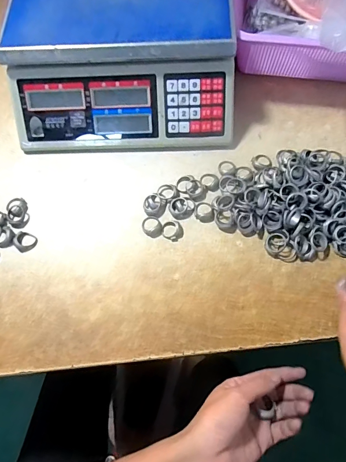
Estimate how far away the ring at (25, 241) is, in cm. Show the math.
Opposite edges: (16, 233), (32, 249)
True size: about 2.7 cm
Apparent size = sqrt((32 - 16)^2 + (249 - 233)^2) = 23 px
Focal length: about 350 px
Depth = focal length * true size / apparent size = 350 * 2.7 / 23 = 41.1 cm
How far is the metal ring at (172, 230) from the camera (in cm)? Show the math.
Opposite edges: (162, 231), (183, 231)
True size: about 2.6 cm
Apparent size = 183 - 162 = 21 px
Depth = focal length * true size / apparent size = 350 * 2.6 / 21 = 43.3 cm
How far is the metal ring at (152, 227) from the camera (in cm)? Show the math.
Opposite edges: (152, 216), (152, 238)
True size: about 2.6 cm
Apparent size = 238 - 216 = 22 px
Depth = focal length * true size / apparent size = 350 * 2.6 / 22 = 41.4 cm
